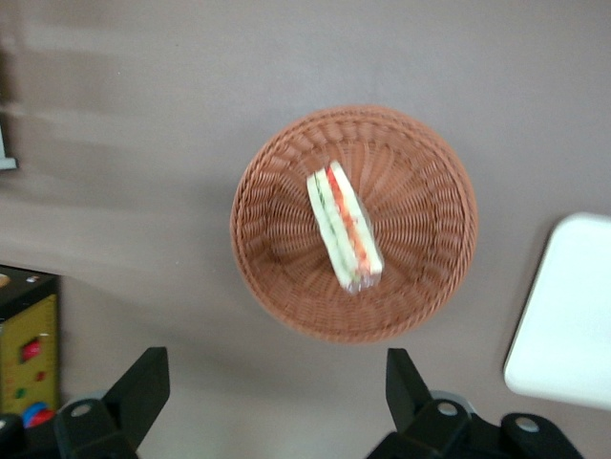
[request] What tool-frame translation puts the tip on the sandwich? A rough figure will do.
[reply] right 0.05m; up 0.02m; forward 0.24m
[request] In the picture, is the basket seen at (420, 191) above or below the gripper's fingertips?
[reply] above
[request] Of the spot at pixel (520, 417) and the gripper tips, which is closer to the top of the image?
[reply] the gripper tips
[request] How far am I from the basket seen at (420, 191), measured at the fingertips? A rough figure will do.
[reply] 0.36m
